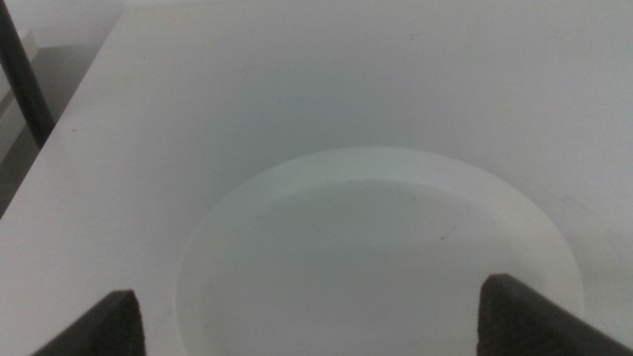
The distance between the lens and the white bowl located at (383, 266) is 0.29 m.
The scene depth at pixel (582, 140) is 0.36 m.
From the lens, pixel (412, 111) is about 0.41 m away.
The camera's distance to pixel (477, 185) comes out to 0.32 m.
Of pixel (330, 291) and pixel (426, 170), the one in front from the camera's view is pixel (330, 291).
The depth of pixel (534, 202) is 0.32 m.
